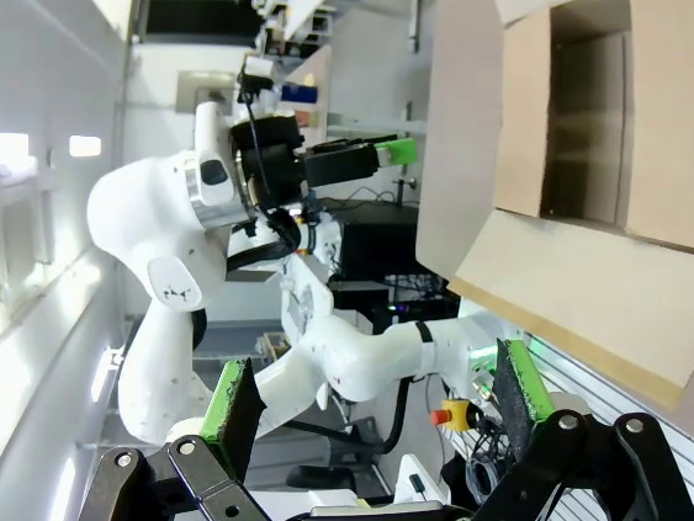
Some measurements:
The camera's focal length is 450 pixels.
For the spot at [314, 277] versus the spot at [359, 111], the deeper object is the spot at [359, 111].
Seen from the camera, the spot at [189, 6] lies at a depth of 4.63 meters.
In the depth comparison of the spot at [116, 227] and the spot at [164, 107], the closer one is the spot at [116, 227].
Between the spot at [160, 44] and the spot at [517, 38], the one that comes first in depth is the spot at [517, 38].
